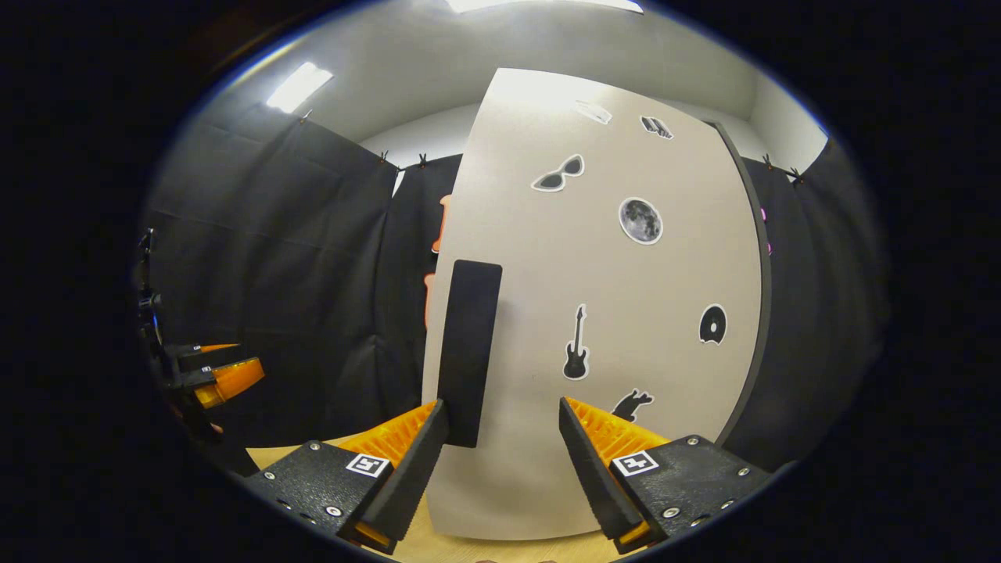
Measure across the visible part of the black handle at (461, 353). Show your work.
Physical span ≈ 2.9 cm
Edge pixels: (442, 350), (488, 357)
Span in the image = √((488 - 442)² + (357 - 350)²) = 47 px
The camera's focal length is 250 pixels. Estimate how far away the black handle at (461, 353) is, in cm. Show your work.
Depth = focal length · physical span / span in the image = 250 · 2.9 / 47 = 15.4 cm
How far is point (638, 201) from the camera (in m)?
0.190
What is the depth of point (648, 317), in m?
0.179
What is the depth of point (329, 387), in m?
0.716
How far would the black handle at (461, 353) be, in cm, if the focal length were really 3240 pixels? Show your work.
Depth = focal length · physical span / span in the image = 3240 · 2.9 / 47 = 199.9 cm
